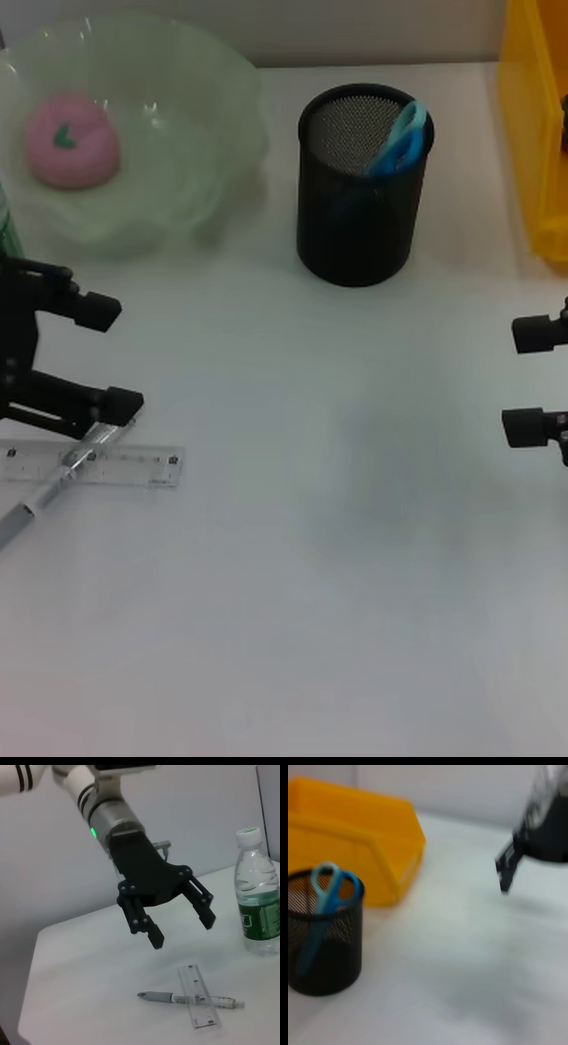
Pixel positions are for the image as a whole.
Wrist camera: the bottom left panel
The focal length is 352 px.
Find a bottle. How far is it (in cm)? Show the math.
Position in the image: (260, 902)
Edges: (249, 828), (266, 954)
Apparent size = √((266 - 249)² + (954 - 828)²) = 127 px
True size ≈ 18.0 cm
Distance from the camera = focal length · true size / apparent size = 352 · 18.0 / 127 = 49.9 cm
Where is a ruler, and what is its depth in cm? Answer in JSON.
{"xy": [199, 1004], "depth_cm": 44.4}
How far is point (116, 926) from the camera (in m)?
0.750
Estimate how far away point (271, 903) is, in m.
0.479
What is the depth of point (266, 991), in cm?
43.9
